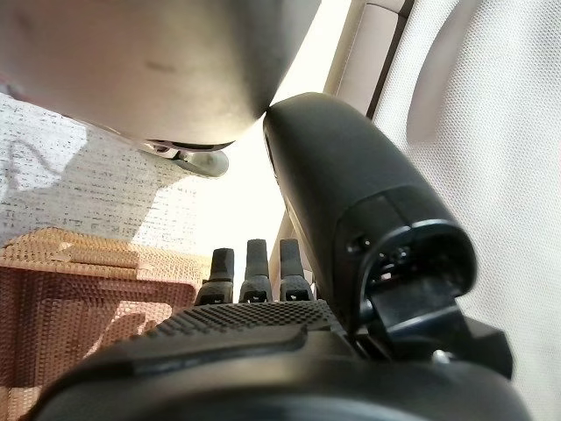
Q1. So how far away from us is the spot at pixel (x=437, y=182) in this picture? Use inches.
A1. 13.6 in.

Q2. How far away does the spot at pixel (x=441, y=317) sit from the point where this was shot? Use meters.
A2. 0.051 m.

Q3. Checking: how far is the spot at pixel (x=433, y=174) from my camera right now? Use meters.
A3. 0.350 m.

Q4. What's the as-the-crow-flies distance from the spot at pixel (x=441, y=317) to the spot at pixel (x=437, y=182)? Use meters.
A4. 0.345 m.

